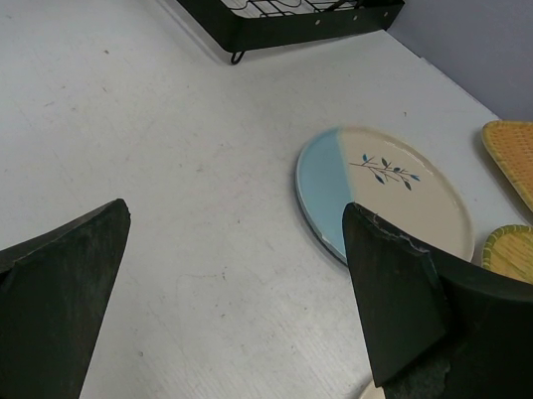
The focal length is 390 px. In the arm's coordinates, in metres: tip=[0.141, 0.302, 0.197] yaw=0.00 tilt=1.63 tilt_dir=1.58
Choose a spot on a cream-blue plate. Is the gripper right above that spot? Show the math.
Cream-blue plate: at (385, 188)
Spot straight below the gripper: (177, 355)
Error right in the picture ≈ 0.207 m
Error up in the picture ≈ 0.191 m
Picture right, in the arm's axes = (cos(yaw), sin(yaw)) = (cos(0.00), sin(0.00)) = (1.000, 0.000)
Picture up, in the arm's axes = (-sin(yaw), cos(yaw)) = (0.000, 1.000)
Move = error right × picture right + error up × picture up = 0.207 × (1.000, 0.000) + 0.191 × (0.000, 1.000) = (0.207, 0.191) m
Target = tip + move = (0.141, 0.302) + (0.207, 0.191) = (0.348, 0.493) m
Distance to move = √(0.207² + 0.191²) = 0.282 m
Lined up (within 0.02 m)? 0.282 ≥ 0.02, so no
